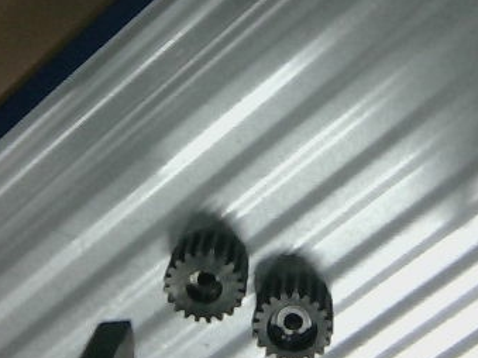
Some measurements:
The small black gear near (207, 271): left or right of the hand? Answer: Left.
